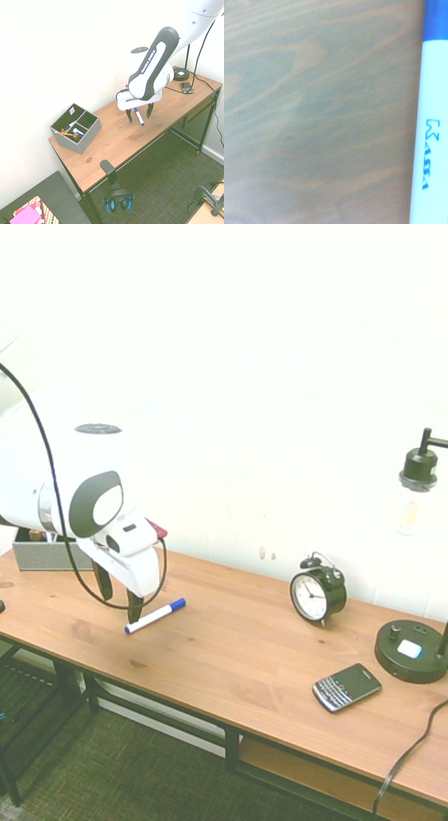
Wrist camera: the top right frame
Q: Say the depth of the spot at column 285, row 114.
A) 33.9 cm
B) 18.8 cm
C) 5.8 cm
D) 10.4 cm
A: B)
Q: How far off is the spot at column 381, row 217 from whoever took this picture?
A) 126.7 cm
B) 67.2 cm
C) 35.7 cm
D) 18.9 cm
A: D)
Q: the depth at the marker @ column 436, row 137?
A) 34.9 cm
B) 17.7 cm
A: B)
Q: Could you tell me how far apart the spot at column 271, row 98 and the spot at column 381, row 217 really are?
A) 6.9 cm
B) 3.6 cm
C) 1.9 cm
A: A)
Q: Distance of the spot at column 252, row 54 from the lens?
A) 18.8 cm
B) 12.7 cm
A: A)
